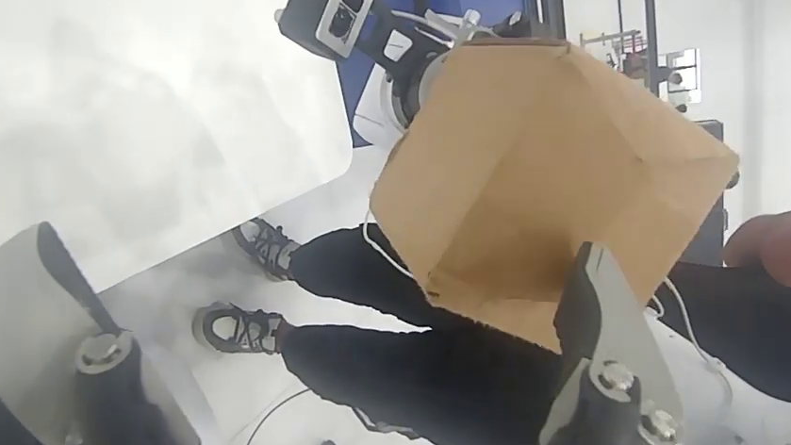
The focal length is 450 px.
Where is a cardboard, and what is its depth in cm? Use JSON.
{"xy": [531, 152], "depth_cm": 12.5}
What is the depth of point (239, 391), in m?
1.350
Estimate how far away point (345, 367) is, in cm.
93.0
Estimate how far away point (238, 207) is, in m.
0.507
